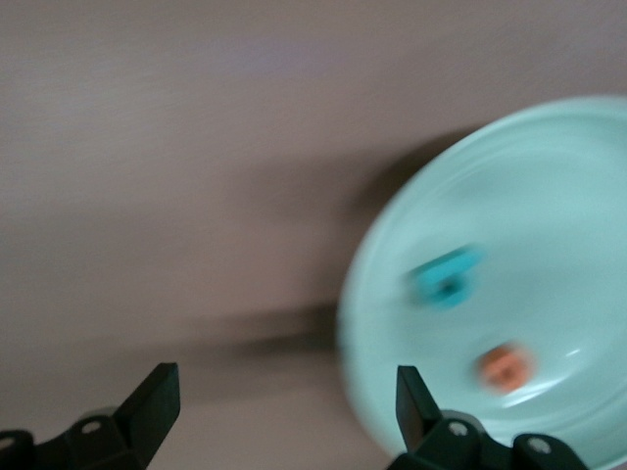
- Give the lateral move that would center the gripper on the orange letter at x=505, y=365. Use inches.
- right 4.5 in
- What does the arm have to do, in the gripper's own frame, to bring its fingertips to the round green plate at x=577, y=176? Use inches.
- right 5.4 in / up 3.4 in / forward 1.1 in
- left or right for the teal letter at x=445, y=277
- right
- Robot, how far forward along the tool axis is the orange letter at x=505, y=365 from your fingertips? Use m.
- about 0.037 m
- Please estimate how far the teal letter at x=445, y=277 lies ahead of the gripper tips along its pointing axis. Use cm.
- about 2.8 cm
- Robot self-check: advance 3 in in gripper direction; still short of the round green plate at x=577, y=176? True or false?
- false
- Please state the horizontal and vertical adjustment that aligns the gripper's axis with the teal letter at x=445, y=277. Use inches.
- right 3.0 in / up 1.4 in
